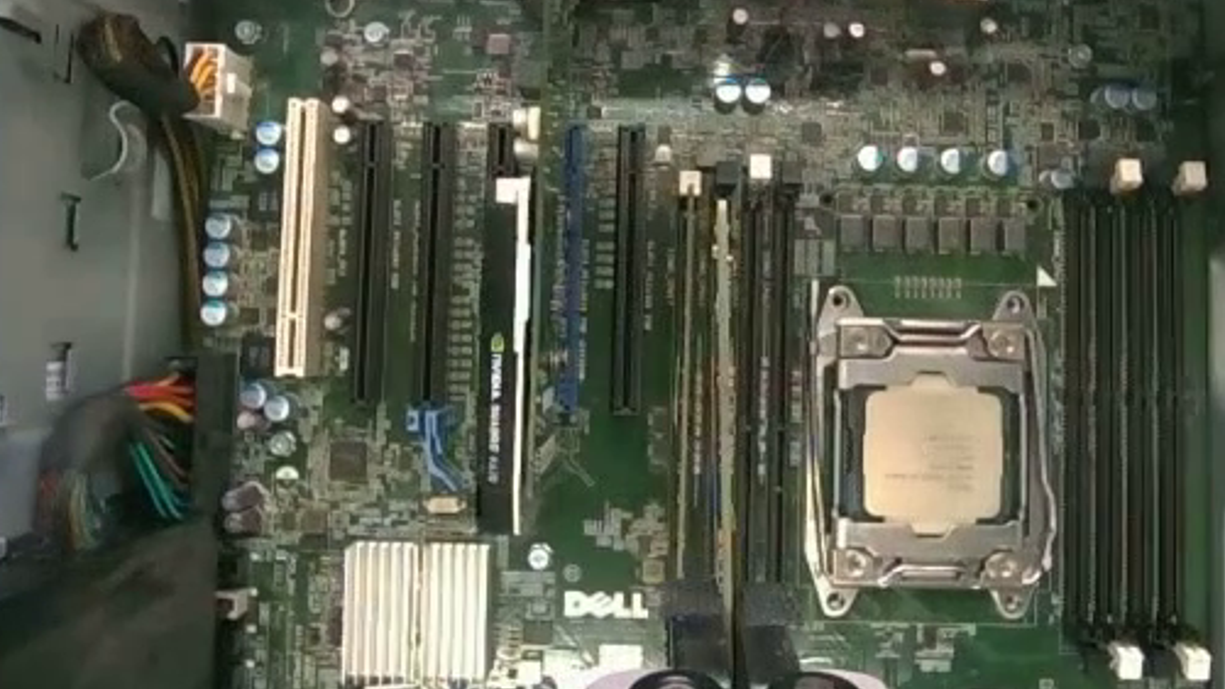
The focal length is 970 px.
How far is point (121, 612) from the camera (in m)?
0.23
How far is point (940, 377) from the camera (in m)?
0.30
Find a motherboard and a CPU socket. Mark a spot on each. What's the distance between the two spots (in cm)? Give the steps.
Motherboard: at (729, 289), depth ≈ 30.6 cm
CPU socket: at (925, 489), depth ≈ 29.8 cm
Difference in the image plane ≈ 8.6 cm
Depth difference = 30.6 - 29.8 = 0.8 cm
Straight-line distance = √(difference in the image plane² + depth difference²) = √(8.6² + 0.8²) = 8.6 cm
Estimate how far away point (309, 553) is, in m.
0.30
